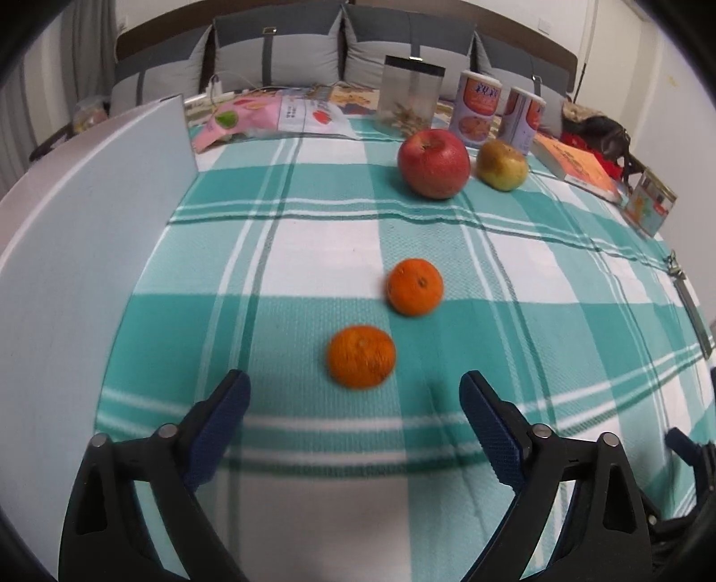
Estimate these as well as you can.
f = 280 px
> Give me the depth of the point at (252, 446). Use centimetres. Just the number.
10.9
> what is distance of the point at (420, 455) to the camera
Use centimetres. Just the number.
11.1
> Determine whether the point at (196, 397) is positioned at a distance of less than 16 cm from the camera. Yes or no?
Yes
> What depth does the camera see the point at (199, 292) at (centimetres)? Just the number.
15.8
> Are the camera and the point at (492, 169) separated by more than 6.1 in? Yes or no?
Yes
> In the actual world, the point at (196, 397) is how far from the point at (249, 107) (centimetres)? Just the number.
34.0
